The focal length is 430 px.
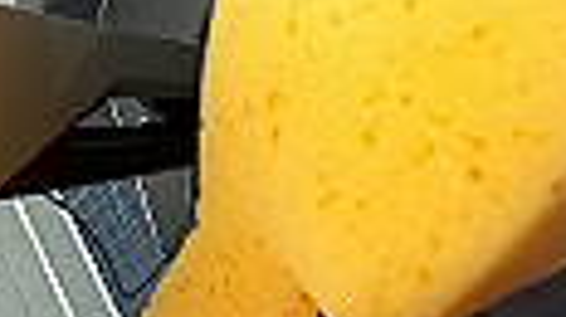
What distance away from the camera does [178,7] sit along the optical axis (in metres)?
0.538

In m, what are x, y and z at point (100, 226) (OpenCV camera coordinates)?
(-0.413, 0.154, 0.975)

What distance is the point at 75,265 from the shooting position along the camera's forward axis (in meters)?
1.045

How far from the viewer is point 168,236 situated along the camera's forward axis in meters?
0.551

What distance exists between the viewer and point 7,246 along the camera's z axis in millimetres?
1019

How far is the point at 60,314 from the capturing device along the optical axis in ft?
3.322

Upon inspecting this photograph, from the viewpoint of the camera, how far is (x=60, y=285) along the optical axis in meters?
1.030

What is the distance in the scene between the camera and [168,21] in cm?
54.6

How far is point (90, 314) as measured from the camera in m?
1.029
